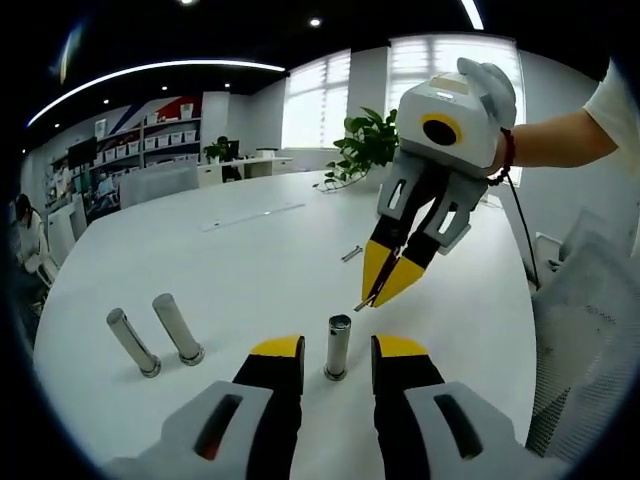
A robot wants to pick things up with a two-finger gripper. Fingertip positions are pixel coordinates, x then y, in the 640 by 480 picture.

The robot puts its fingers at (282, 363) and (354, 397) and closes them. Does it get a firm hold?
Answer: No

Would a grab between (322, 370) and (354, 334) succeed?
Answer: Yes

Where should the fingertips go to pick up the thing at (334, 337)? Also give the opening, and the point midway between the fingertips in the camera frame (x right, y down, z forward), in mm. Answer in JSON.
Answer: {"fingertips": [[310, 346], [363, 352]], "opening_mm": 37, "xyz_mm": [2, 73, 134]}

